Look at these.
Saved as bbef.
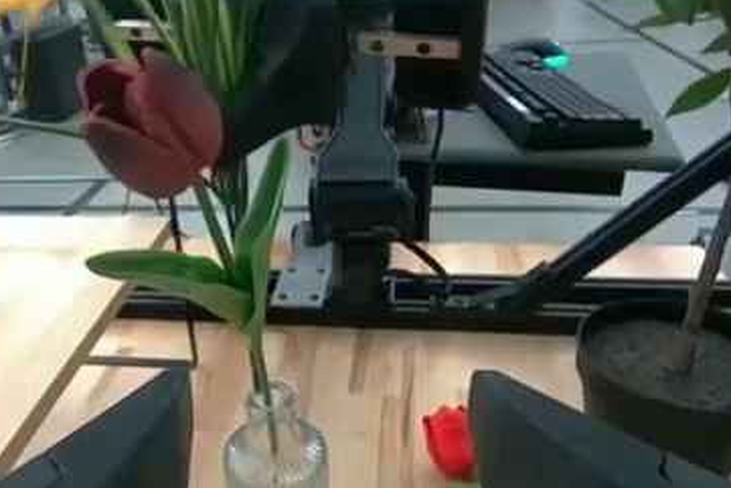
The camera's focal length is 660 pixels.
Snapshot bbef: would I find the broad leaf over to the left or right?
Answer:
left
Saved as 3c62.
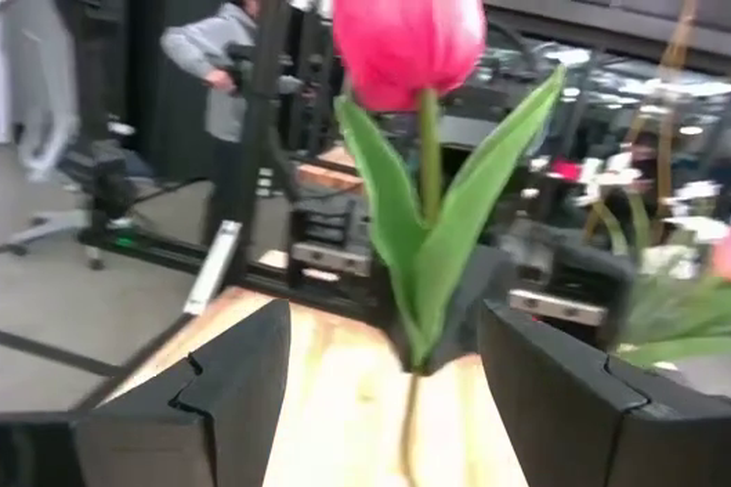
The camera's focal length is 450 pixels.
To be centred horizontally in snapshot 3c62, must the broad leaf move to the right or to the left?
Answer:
left
